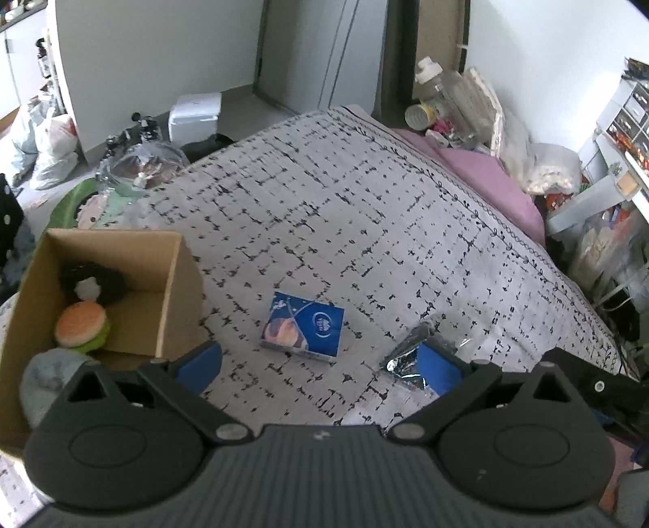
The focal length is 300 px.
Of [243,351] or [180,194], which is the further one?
[180,194]

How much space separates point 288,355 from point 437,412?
0.722 feet

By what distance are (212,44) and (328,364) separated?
53.33 inches

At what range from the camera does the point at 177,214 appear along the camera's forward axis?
327mm

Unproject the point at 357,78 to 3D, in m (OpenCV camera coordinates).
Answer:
(0.138, -0.727, 0.969)

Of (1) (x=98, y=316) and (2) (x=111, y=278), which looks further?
(2) (x=111, y=278)

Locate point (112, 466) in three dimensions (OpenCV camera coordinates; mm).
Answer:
(-42, 39, 40)

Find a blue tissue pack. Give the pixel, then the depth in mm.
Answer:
[302,329], 267 mm

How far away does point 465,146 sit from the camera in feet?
1.82

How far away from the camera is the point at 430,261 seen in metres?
0.36

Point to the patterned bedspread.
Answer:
(345, 211)

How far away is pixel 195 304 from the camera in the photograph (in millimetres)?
244

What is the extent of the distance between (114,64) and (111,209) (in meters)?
0.56

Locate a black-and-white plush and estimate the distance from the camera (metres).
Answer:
[91, 284], 0.228 metres

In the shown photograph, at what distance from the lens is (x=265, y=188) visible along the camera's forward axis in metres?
0.37

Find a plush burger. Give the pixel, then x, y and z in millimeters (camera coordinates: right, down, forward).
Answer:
(83,325), at (-211, 48, 206)

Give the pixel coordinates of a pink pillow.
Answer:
[487,179]

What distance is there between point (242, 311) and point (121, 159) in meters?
0.87

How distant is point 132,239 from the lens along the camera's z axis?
21.1 cm

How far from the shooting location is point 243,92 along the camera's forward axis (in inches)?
51.27

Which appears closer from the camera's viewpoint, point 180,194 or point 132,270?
point 132,270

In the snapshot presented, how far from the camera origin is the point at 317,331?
0.27m
